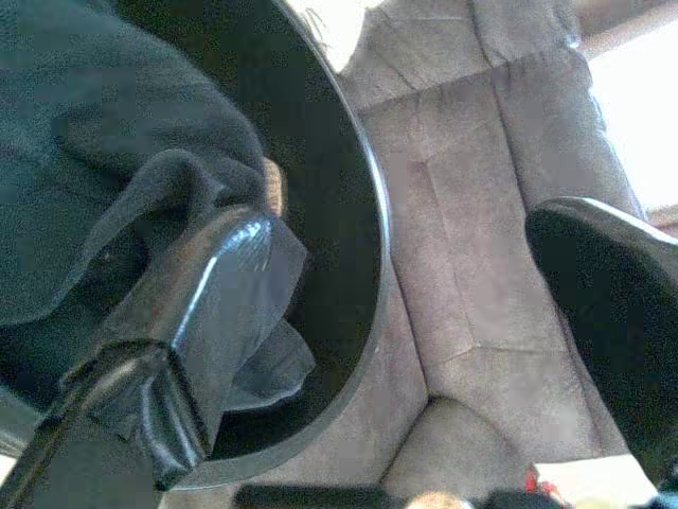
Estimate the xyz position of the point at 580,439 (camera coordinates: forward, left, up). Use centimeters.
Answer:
(94.2, -53.6, -42.2)

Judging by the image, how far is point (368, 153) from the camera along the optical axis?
14.30 inches

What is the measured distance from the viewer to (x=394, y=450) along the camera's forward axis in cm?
80.5

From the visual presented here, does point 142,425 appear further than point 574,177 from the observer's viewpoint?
No

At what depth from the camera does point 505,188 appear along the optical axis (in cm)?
90.6

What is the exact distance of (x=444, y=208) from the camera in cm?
91.8

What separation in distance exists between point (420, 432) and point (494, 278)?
353mm

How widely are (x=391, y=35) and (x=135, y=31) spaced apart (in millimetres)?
853

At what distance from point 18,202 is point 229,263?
10.2 centimetres

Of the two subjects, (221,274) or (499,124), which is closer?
(221,274)

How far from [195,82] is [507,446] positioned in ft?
3.40

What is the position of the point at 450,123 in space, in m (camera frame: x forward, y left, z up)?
(0.916, -0.242, 0.265)

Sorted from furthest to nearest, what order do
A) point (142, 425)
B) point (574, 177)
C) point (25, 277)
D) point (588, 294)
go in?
1. point (574, 177)
2. point (25, 277)
3. point (588, 294)
4. point (142, 425)

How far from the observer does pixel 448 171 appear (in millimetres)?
916

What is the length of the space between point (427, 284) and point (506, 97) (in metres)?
0.43

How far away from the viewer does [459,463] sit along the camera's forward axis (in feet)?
2.67

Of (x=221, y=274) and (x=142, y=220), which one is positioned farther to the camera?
(x=142, y=220)

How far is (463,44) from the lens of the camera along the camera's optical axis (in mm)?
907

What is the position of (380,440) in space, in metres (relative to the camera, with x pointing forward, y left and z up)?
(0.771, -0.079, -0.345)

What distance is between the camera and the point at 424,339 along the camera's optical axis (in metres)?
0.96

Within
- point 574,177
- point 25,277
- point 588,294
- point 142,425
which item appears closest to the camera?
point 142,425

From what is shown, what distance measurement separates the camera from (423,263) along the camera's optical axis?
3.058 feet
